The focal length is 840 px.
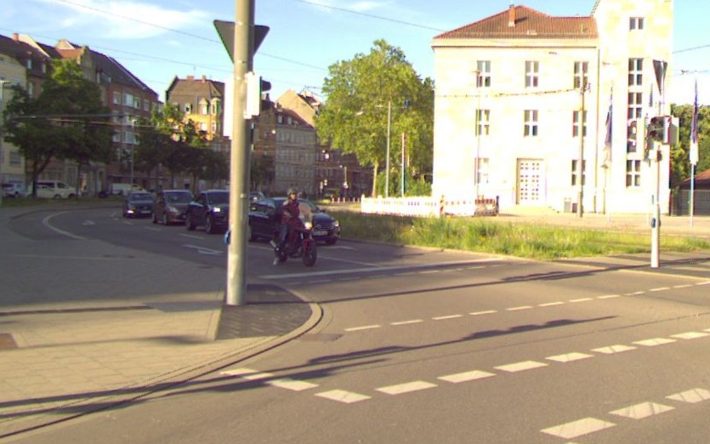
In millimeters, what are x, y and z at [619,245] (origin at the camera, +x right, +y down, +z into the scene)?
(7354, 620, 22999)

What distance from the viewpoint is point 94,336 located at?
372 inches

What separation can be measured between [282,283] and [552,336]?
7447 mm

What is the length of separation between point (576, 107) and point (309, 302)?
5192 centimetres

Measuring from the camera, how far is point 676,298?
1264 cm

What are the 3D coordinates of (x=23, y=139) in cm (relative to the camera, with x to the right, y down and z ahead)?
(-2800, -673, 7376)

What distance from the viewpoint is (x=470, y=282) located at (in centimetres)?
1532

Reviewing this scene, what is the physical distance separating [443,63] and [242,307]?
173 feet

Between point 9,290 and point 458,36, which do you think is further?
point 458,36

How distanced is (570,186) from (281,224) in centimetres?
4481

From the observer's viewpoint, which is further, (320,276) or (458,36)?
(458,36)

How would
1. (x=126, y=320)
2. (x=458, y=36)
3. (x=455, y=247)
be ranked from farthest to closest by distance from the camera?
1. (x=458, y=36)
2. (x=455, y=247)
3. (x=126, y=320)

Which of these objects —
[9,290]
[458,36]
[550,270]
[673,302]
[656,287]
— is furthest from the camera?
[458,36]

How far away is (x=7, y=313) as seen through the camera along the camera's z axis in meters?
10.7

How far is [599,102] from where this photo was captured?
199 feet

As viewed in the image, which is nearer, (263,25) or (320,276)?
(263,25)

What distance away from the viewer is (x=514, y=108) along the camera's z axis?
61.8 metres

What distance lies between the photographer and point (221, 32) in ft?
40.3

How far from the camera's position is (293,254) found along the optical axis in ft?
64.5

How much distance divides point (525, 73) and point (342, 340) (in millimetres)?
55100

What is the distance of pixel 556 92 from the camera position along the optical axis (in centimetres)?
6115

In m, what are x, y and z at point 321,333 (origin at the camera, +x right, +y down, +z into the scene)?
(-0.38, 1.27, 10.12)

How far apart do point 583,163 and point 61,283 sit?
42.5 meters
